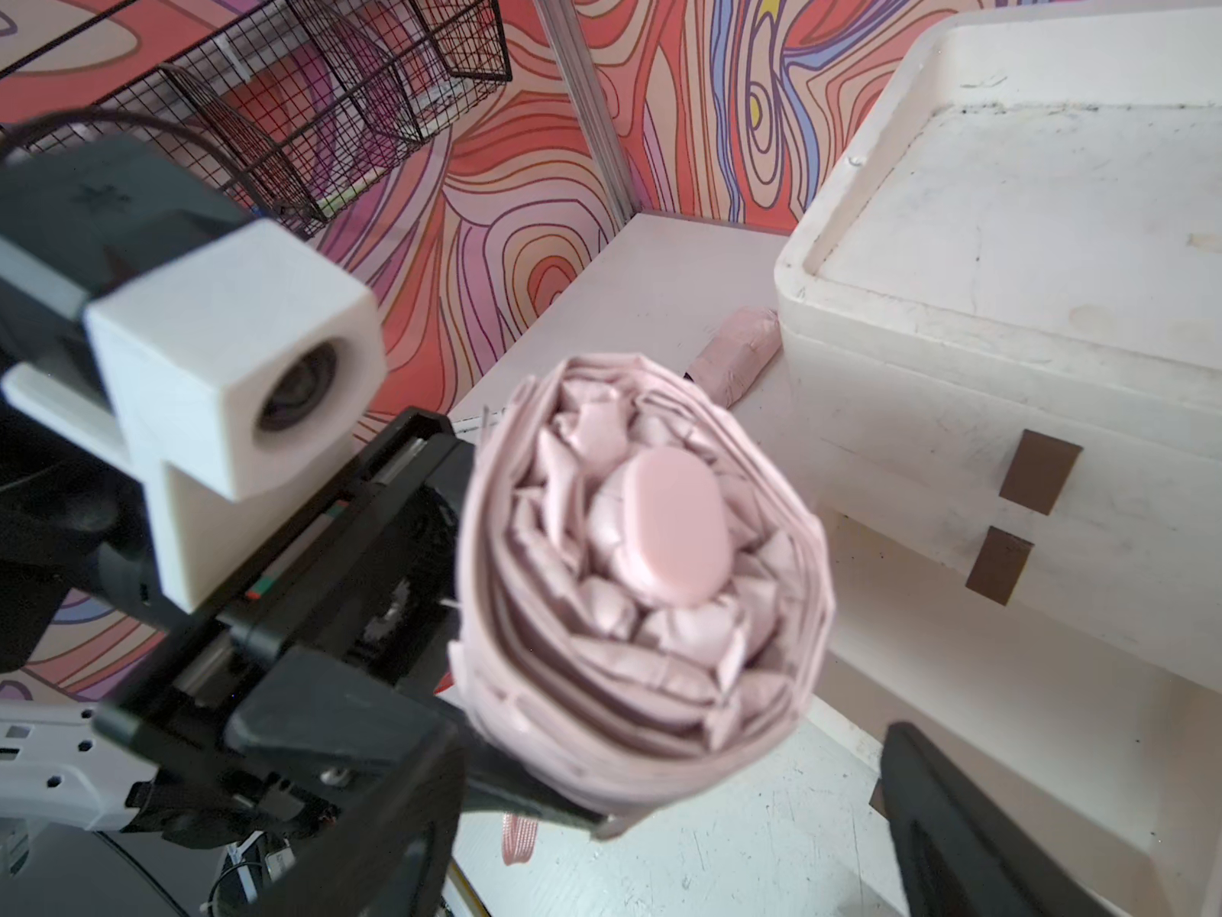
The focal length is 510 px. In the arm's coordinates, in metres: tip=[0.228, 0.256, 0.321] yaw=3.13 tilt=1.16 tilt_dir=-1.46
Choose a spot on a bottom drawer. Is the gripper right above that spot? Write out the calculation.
Bottom drawer: pixel (1107, 750)
Going straight down, the gripper lands at: (679, 750)
Gap right in the image ≈ 0.188 m
Gap up in the image ≈ 0.051 m
Image right, in the arm's axes = (cos(yaw), sin(yaw)) = (cos(3.13), sin(3.13)) = (-1.000, 0.012)
Image up, in the arm's axes = (-sin(yaw), cos(yaw)) = (-0.012, -1.000)
Move = gap right * image right + gap up * image up = 0.188 * (-1.000, 0.012) + 0.051 * (-0.012, -1.000) = (-0.189, -0.049) m
Goal = tip + move = (0.228, 0.256) + (-0.189, -0.049) = (0.039, 0.207) m
Length of the move = sqrt((-0.189)^2 + (-0.049)^2) = 0.195 m
Lined up (within 0.02 m)? 0.195 >= 0.02, so no
